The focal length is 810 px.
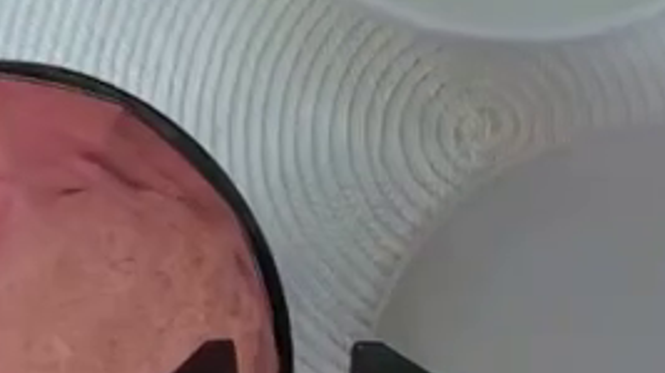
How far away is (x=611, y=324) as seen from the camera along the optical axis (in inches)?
10.54

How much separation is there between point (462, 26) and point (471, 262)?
7.9cm

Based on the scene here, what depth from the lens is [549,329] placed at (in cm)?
26.7

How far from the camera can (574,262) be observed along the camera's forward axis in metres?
0.269

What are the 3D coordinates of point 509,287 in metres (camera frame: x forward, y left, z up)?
(0.267, -0.055, -0.033)

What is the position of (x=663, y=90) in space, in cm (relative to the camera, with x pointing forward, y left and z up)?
(27.8, -10.5, 3.0)

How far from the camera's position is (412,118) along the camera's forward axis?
0.275 metres

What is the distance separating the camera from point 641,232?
0.889ft

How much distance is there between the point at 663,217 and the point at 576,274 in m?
0.033

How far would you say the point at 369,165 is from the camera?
27.3cm

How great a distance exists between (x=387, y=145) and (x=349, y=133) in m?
0.013

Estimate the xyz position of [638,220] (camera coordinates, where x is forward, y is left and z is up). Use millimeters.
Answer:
(271, -96, -11)

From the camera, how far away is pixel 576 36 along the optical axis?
28.0 centimetres

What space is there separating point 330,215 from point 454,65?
0.211 ft

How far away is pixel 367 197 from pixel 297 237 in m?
0.027

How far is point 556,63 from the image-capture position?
278mm

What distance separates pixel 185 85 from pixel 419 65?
3.10 inches

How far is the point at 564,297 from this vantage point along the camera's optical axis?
0.268 m
